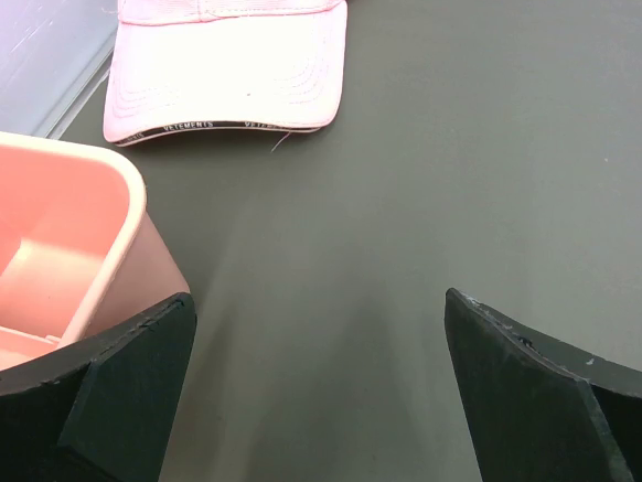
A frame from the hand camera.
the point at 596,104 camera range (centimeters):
26
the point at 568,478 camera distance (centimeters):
7
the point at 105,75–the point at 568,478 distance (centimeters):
36
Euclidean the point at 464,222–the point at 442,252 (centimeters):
2
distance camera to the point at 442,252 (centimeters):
21
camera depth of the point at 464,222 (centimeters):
22
